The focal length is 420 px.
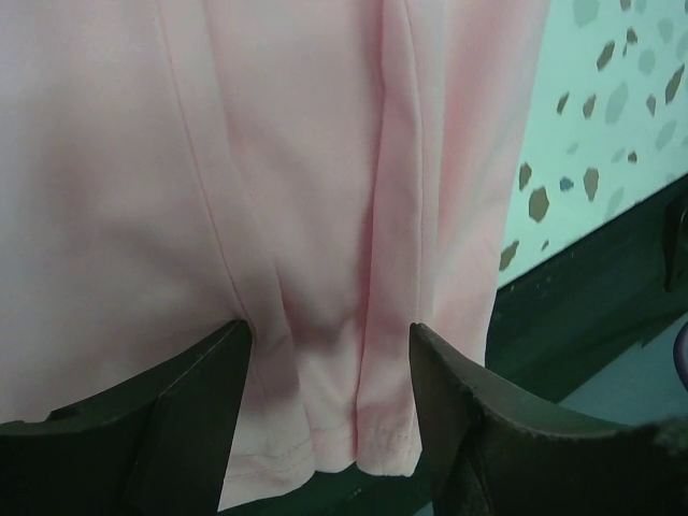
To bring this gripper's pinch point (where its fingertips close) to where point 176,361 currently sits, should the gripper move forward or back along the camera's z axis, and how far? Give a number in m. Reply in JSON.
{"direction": "back", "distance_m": 0.046}

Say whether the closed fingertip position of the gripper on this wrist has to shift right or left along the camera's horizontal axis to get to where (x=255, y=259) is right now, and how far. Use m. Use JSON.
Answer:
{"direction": "left", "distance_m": 0.023}

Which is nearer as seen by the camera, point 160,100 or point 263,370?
point 160,100

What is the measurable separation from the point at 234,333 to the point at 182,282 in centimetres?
2.3

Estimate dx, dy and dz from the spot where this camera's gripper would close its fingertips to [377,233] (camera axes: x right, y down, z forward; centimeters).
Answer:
(1.8, -3.5, 0.9)

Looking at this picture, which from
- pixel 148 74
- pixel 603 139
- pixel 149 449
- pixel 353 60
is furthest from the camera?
pixel 603 139

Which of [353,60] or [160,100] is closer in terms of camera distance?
[160,100]

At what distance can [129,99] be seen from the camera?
10.7 centimetres

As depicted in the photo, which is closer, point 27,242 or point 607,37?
point 27,242

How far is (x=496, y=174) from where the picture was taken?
175 millimetres

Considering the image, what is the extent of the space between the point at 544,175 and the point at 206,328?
0.550ft

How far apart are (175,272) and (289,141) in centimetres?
5.4

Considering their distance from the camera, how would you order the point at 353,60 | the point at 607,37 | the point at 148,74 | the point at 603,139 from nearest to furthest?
the point at 148,74 < the point at 353,60 < the point at 607,37 < the point at 603,139

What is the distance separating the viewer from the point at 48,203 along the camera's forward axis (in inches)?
4.21

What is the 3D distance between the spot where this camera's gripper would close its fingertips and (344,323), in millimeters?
19

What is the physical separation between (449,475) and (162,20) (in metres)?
0.128

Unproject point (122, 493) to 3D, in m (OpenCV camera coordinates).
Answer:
(-0.036, 0.036, 0.065)

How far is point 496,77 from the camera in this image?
6.11 inches

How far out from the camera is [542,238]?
8.58 inches

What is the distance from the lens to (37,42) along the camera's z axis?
0.096m

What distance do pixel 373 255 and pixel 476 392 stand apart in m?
0.083

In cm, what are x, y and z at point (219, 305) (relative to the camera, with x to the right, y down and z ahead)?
(-4.3, 1.4, 13.6)

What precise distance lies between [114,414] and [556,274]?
22.4 cm

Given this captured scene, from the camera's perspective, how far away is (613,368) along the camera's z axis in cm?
30.6

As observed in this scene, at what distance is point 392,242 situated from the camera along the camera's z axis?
157mm

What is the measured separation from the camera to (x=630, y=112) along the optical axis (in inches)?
8.58

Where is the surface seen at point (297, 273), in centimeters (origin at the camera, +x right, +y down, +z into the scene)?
(-1.9, 0.4, 14.8)
